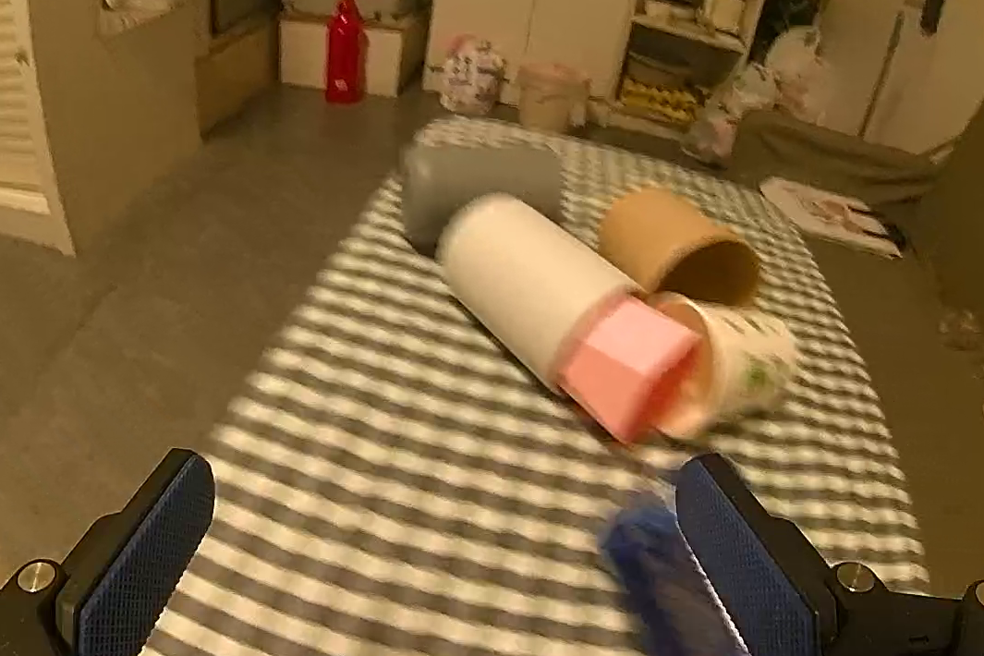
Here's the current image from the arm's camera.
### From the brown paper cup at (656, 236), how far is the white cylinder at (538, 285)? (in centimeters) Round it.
~9 centimeters

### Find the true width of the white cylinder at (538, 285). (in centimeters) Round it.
~7 centimeters

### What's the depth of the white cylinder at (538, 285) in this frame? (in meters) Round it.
~0.28 meters

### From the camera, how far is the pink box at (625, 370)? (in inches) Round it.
~10 inches

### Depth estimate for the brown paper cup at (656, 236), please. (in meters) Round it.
~0.31 meters

